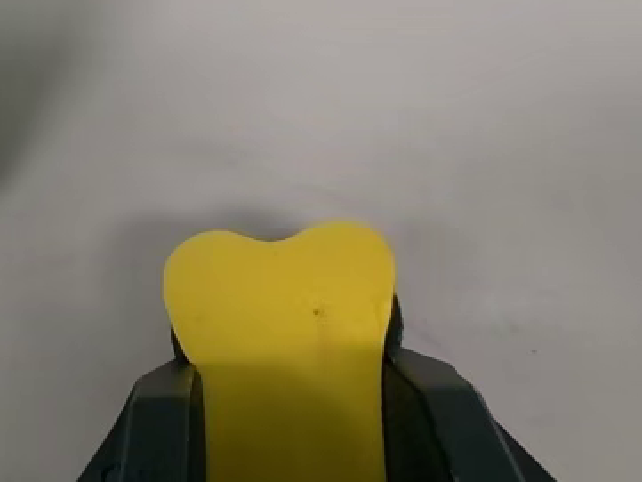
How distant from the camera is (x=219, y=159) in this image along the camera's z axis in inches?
4.85

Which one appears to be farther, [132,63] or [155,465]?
[132,63]

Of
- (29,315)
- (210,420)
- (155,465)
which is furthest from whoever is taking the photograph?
(29,315)

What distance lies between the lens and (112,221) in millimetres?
118

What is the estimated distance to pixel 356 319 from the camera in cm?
9.2

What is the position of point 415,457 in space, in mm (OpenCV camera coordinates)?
(10, 23, 75)

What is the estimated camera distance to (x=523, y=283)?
0.13 m

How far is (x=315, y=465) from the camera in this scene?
84 mm

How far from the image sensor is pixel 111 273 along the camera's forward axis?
116mm

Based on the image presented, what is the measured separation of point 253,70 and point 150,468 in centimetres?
8.2

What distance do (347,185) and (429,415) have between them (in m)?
0.06

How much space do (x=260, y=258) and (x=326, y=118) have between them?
0.04m

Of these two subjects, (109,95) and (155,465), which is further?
(109,95)

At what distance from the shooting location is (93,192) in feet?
0.39

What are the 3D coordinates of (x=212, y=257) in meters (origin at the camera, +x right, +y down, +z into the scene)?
(-0.014, 0.002, 0.093)

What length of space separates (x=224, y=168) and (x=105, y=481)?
6.9 centimetres

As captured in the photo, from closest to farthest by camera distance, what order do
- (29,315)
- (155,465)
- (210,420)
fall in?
1. (155,465)
2. (210,420)
3. (29,315)

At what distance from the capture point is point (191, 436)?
2.75 inches

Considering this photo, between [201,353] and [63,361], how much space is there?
3.7 cm

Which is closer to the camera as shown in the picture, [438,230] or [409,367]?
[409,367]

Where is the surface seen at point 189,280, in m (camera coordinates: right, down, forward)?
(-0.017, 0.005, 0.091)

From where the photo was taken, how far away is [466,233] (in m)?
0.13
